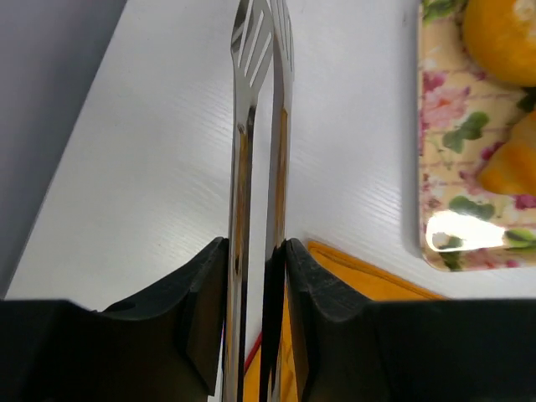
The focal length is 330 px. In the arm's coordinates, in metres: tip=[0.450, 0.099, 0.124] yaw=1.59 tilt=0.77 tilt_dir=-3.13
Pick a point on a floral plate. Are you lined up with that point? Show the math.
Floral plate: pixel (473, 228)
Where the gripper would land if it went straight down: (261, 210)
Gap right in the picture ≈ 0.167 m
Gap up in the picture ≈ -0.015 m
Picture right, in the arm's axes = (cos(yaw), sin(yaw)) = (cos(1.59), sin(1.59)) = (-0.019, 1.000)
Picture up, in the arm's axes = (-sin(yaw), cos(yaw)) = (-1.000, -0.019)
Move = gap right * picture right + gap up * picture up = 0.167 * (-0.019, 1.000) + (-0.015) * (-1.000, -0.019) = (0.012, 0.167) m
New position = tip + move = (0.450, 0.099) + (0.012, 0.167) = (0.462, 0.266) m
Length of the move = sqrt(0.012^2 + 0.167^2) = 0.167 m
Lined up (within 0.02 m)? 0.167 >= 0.02, so no
